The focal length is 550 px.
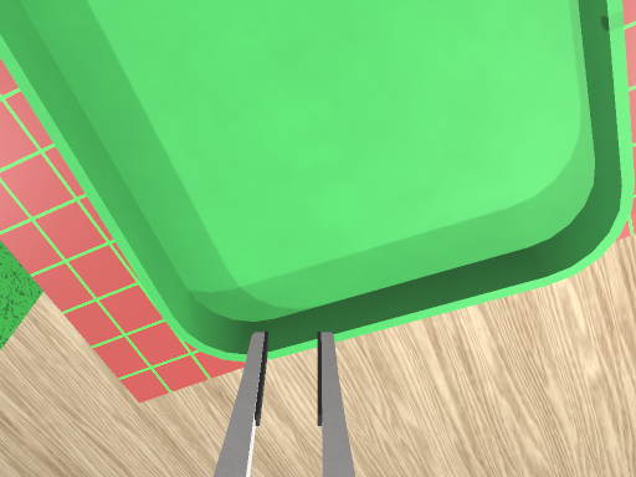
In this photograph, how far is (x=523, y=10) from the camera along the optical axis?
0.29m

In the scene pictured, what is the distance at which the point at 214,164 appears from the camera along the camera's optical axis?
33.1 cm

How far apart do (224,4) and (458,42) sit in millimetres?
126

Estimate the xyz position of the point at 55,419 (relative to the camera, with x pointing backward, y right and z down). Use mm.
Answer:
(-1751, -834, 574)

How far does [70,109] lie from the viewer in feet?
0.99

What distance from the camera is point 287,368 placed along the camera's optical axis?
1639 millimetres

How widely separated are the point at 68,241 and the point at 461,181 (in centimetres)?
25.5

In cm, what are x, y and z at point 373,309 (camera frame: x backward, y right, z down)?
(-36.1, 3.6, 4.7)

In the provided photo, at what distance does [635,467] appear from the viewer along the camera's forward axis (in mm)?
1863

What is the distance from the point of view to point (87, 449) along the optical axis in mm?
1822

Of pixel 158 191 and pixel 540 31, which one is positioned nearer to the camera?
pixel 540 31

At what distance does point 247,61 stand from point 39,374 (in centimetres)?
165.0

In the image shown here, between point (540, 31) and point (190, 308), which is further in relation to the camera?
point (190, 308)

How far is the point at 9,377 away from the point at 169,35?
1691 mm

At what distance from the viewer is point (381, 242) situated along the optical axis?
0.36 metres

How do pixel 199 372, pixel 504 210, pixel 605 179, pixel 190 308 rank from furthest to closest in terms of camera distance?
1. pixel 199 372
2. pixel 190 308
3. pixel 504 210
4. pixel 605 179

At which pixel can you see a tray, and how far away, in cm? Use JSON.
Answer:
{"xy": [334, 152], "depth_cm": 32.7}

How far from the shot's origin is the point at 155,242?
35.3 cm
